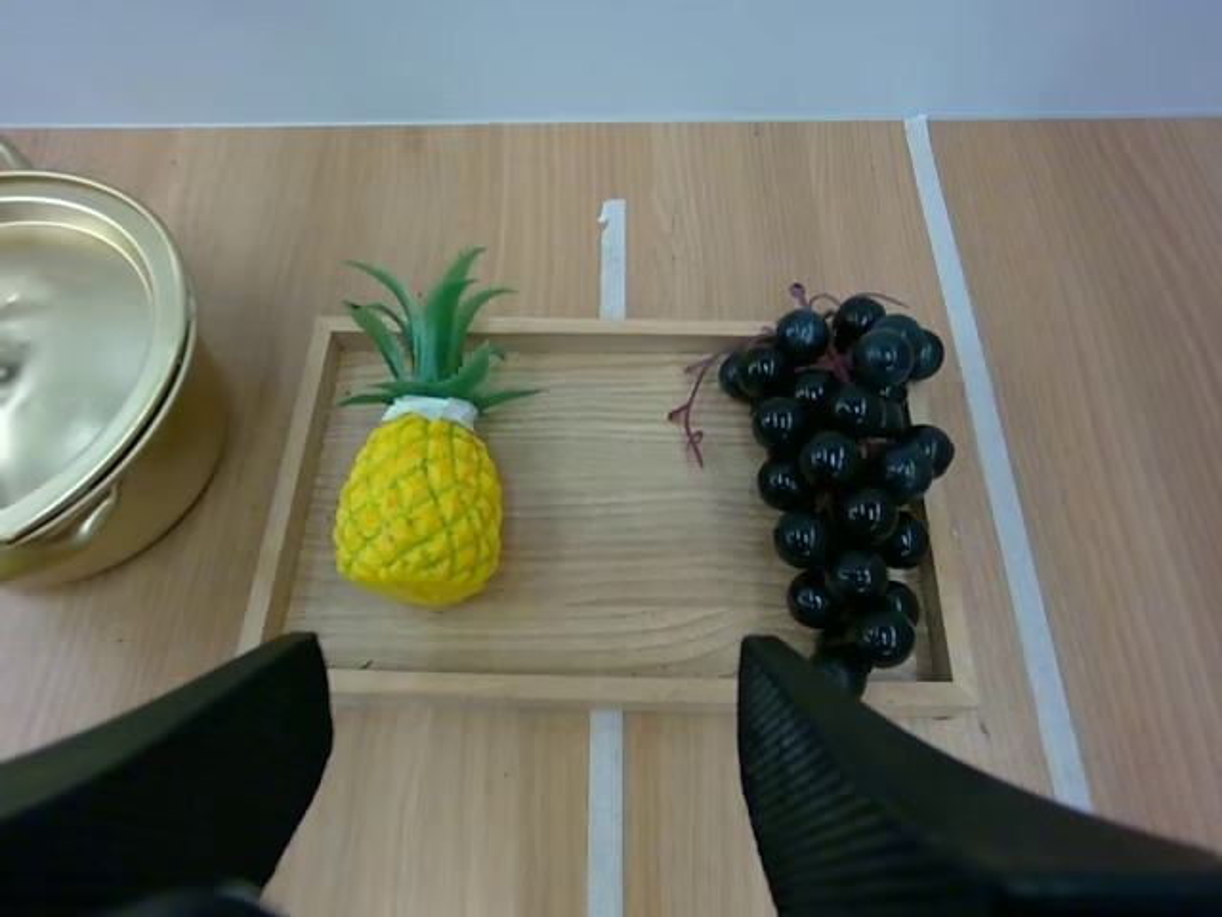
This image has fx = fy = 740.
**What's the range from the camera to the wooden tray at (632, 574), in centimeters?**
29.0 centimetres.

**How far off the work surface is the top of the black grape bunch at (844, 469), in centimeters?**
6.8 centimetres.

